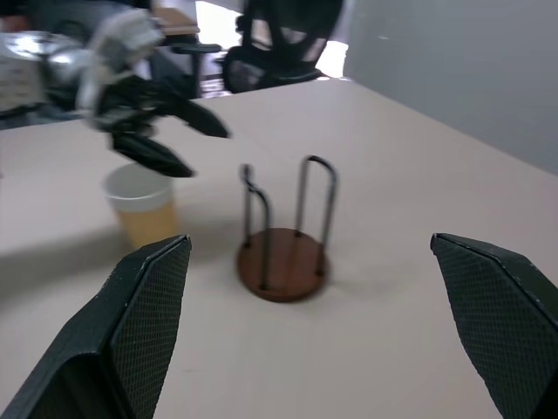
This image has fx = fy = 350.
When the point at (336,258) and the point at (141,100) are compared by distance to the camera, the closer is the point at (141,100).
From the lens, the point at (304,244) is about thirty-nine centimetres away.
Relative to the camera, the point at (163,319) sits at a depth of eight centimetres.
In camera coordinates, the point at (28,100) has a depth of thirty-one centimetres.
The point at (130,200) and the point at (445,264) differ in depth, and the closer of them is the point at (445,264).
